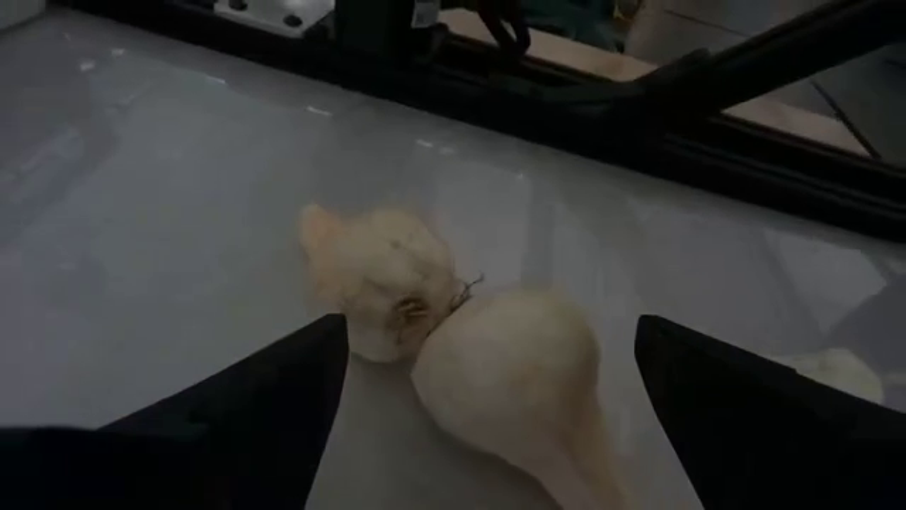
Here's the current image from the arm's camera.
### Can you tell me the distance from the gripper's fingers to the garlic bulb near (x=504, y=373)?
0.3 in

